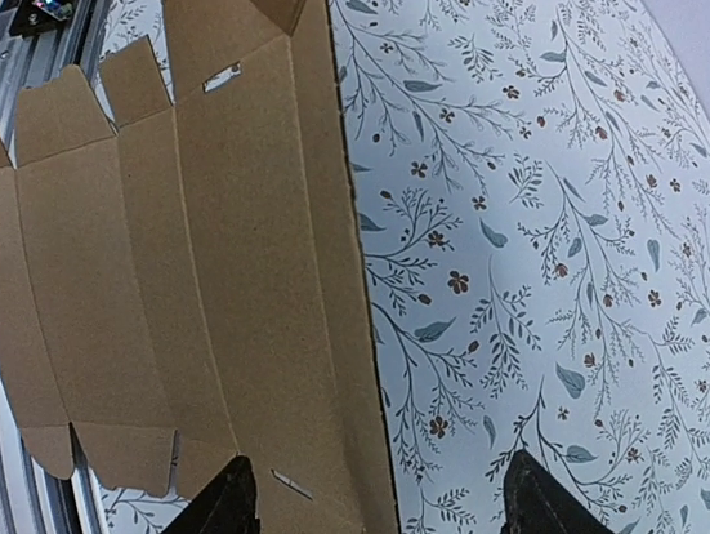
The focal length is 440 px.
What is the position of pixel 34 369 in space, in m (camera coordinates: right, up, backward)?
(-0.214, -0.070, -0.234)

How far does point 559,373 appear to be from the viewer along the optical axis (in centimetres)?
30.7

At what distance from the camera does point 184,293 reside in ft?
0.692

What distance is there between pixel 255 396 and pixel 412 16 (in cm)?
37.6

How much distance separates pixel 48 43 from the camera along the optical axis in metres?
0.323

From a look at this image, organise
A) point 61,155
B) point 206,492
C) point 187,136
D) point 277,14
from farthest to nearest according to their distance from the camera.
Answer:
1. point 61,155
2. point 187,136
3. point 277,14
4. point 206,492

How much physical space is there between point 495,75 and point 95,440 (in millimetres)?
447

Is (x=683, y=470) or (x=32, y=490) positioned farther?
(x=683, y=470)

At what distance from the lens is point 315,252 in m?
0.132

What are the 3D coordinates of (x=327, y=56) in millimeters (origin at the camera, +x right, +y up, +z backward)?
(-7, 51, -99)

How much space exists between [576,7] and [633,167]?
0.771ft

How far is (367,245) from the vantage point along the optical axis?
313 millimetres

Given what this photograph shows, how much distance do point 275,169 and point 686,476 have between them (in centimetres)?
43.3

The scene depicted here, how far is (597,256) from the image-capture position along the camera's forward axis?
0.339 m

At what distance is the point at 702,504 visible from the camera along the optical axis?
0.951 feet

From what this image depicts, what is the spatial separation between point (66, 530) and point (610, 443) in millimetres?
421

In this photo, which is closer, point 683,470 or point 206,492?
point 206,492

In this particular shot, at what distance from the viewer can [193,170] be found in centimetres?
18.2

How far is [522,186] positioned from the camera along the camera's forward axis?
0.346 metres

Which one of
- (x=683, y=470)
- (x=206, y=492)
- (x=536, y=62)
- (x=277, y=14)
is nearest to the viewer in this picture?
(x=206, y=492)

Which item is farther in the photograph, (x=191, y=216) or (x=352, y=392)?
(x=191, y=216)

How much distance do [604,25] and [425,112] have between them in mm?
323

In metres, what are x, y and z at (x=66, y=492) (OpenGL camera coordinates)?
(-0.207, -0.161, -0.240)
